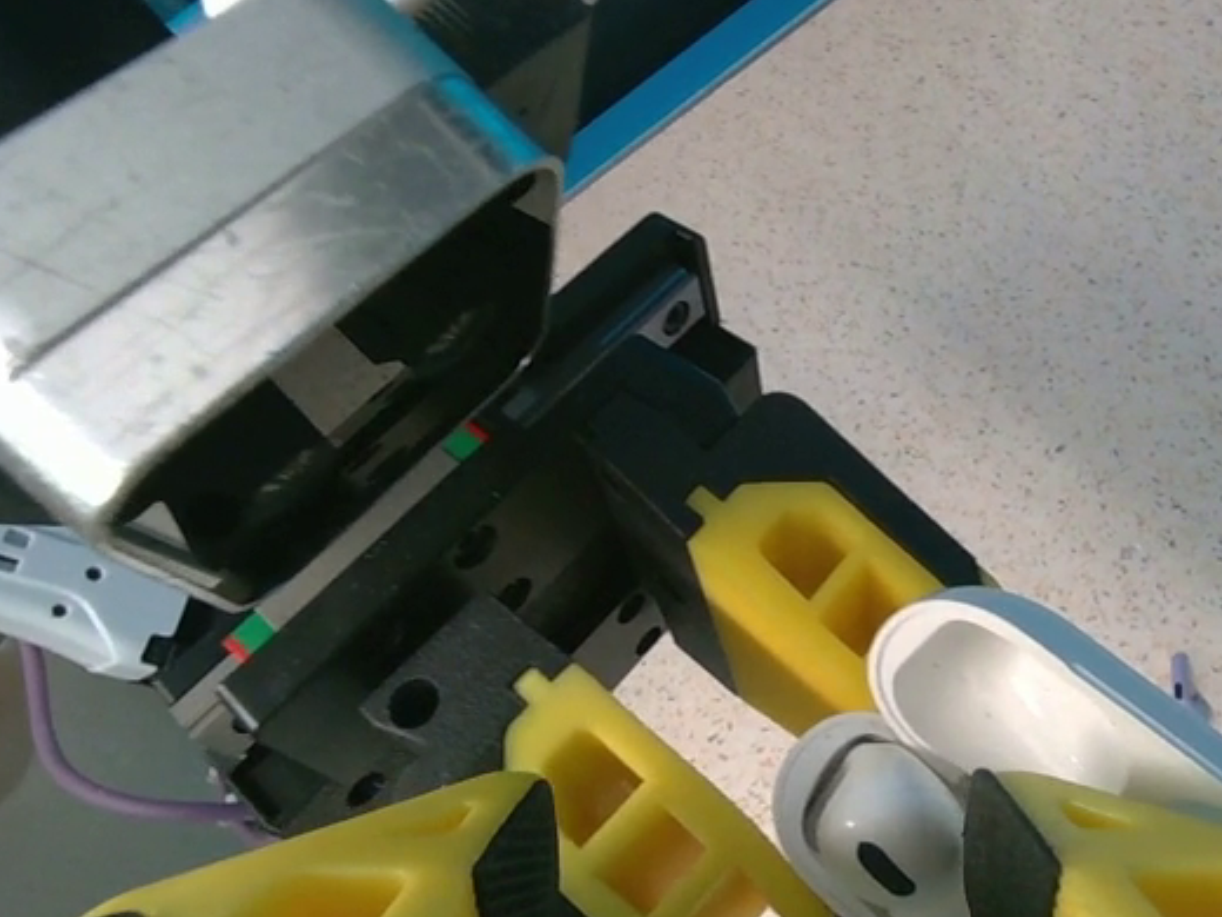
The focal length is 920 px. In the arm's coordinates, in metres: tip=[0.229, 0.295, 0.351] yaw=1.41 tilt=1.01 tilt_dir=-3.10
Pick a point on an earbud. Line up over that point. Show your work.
Earbud: pixel (887, 824)
Spot straight below the gripper: (790, 833)
Gap right in the image ≈ 0.012 m
Gap up in the image ≈ 0.000 m
Image right, in the arm's axes = (cos(yaw), sin(yaw)) = (cos(1.41), sin(1.41)) = (0.160, 0.987)
Image up, in the arm's axes = (-sin(yaw), cos(yaw)) = (-0.987, 0.160)
Move = gap right × image right + gap up × image up = 0.012 × (0.160, 0.987) + 0.000 × (-0.987, 0.160) = (0.002, 0.012) m
New position = tip + move = (0.229, 0.295) + (0.002, 0.012) = (0.231, 0.307) m
Distance to move = √(0.002² + 0.012²) = 0.012 m
Lined up to begin with (within 0.02 m)? 0.012 < 0.02, so yes
